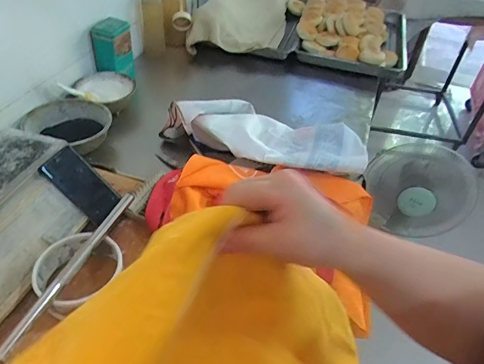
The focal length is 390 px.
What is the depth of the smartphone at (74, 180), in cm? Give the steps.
Edges: (51, 157), (110, 212)
Real span across the line of sight ≈ 14.4 cm
Span in the image = √((110 - 51)² + (212 - 157)²) = 81 px
Distance = focal length · real span / span in the image = 390 · 14.4 / 81 = 69.3 cm
